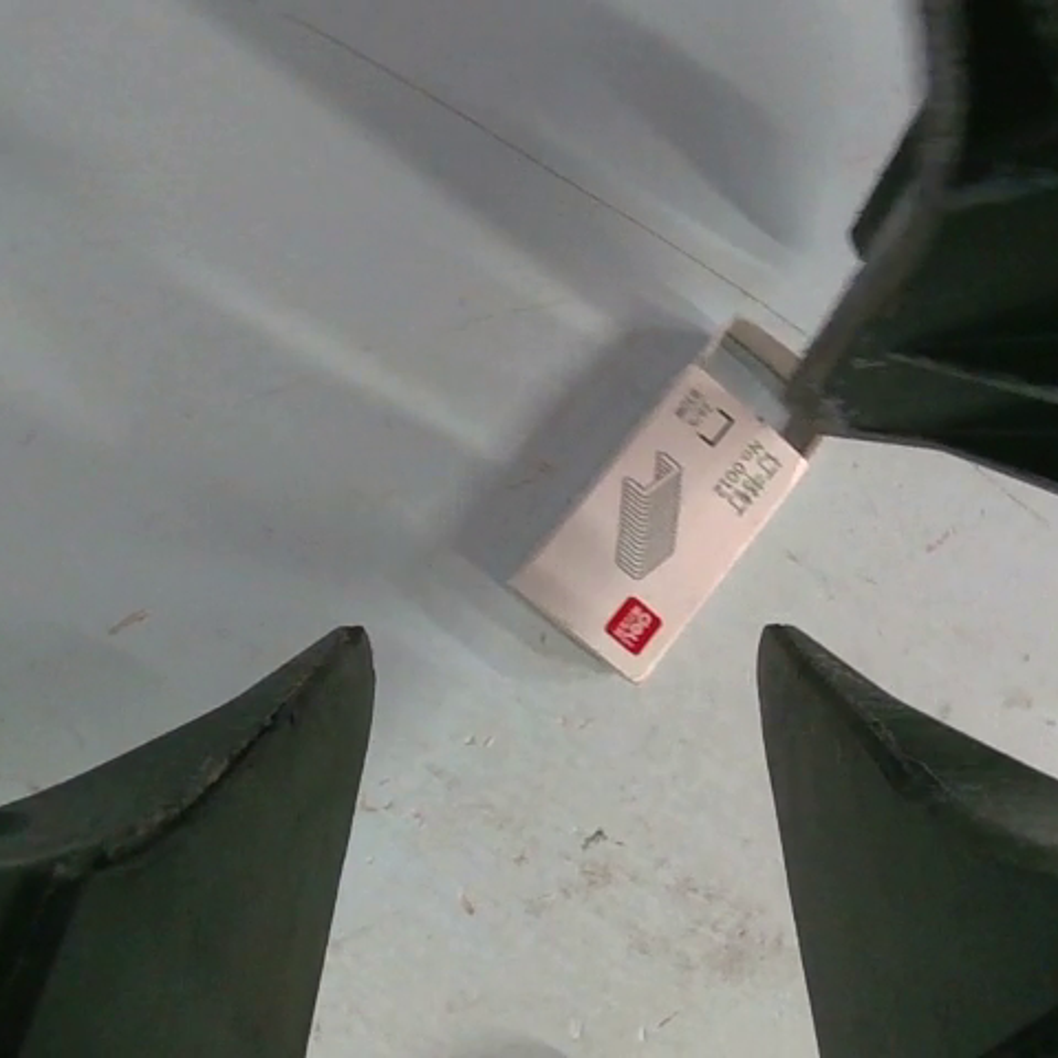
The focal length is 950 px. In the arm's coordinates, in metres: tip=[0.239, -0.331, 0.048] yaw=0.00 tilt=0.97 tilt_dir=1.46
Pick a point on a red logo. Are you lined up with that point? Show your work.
Red logo: pixel (633, 622)
Going straight down, the gripper lands at: (535, 636)
Gap right in the picture ≈ 0.016 m
Gap up in the picture ≈ 0.003 m
Picture right, in the arm's axes = (cos(yaw), sin(yaw)) = (cos(0.00), sin(0.00)) = (1.000, 0.000)
Picture up, in the arm's axes = (-sin(yaw), cos(yaw)) = (0.000, 1.000)
Move = gap right × picture right + gap up × picture up = 0.016 × (1.000, 0.000) + 0.003 × (0.000, 1.000) = (0.016, 0.003) m
New position = tip + move = (0.239, -0.331) + (0.016, 0.003) = (0.255, -0.328) m
Length of the move = √(0.016² + 0.003²) = 0.016 m
Lined up (within 0.02 m)? 0.016 < 0.02, so yes
